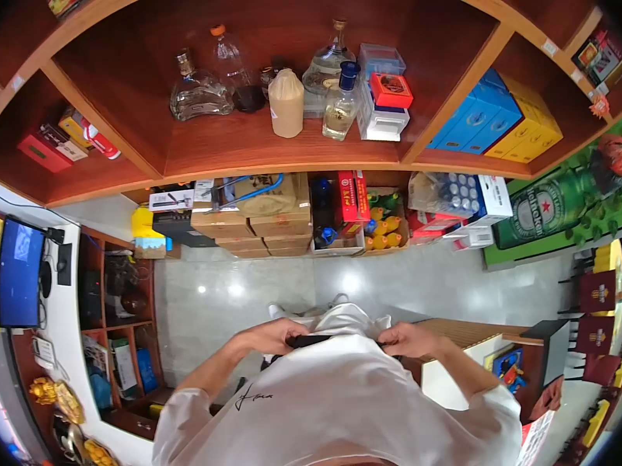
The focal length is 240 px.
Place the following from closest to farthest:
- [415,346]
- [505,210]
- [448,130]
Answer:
1. [415,346]
2. [448,130]
3. [505,210]

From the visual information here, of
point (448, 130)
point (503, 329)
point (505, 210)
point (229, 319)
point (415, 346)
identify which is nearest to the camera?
point (415, 346)

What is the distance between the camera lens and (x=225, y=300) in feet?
4.77

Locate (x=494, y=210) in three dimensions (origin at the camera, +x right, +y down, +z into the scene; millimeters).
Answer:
(945, -112, 967)

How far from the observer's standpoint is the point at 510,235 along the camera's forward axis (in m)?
1.27

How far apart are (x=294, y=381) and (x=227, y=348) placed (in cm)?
15.5

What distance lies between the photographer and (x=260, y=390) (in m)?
0.27

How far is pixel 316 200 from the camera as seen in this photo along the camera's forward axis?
130.9cm

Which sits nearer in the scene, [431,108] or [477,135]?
[431,108]

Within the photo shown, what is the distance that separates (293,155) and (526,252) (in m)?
1.65

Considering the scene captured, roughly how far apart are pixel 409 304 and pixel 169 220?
5.637ft

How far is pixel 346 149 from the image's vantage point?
1.972ft

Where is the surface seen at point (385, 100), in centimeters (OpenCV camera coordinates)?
(16.4, -28.8, 45.1)

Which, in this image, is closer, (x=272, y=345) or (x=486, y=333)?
(x=272, y=345)

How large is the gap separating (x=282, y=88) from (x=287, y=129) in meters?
0.13

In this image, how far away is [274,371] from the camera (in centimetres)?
31.5

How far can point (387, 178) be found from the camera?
110.8 centimetres

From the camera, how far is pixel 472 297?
1666 mm

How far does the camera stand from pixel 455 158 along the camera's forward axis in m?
0.72

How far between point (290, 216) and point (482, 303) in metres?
1.89

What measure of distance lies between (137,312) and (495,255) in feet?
8.28

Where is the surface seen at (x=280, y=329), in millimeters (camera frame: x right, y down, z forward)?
(-56, 181, 422)
